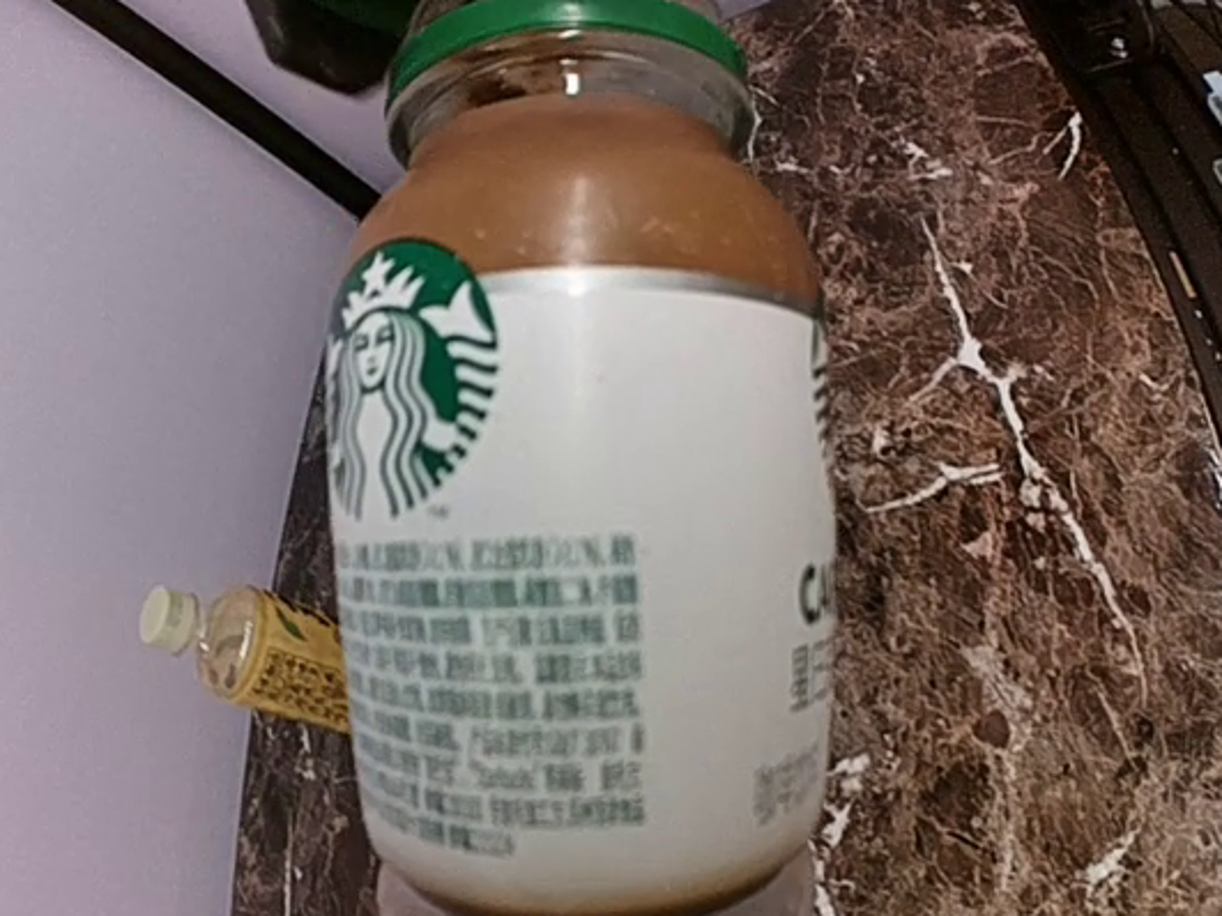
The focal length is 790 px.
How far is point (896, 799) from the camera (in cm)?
31.7
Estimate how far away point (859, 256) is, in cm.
42.7
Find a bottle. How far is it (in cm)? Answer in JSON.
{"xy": [270, 657], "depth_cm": 36.1}
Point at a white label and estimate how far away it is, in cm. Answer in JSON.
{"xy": [583, 495], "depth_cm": 5.3}
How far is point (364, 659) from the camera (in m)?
0.062
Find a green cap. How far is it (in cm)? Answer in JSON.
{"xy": [567, 12], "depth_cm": 6.1}
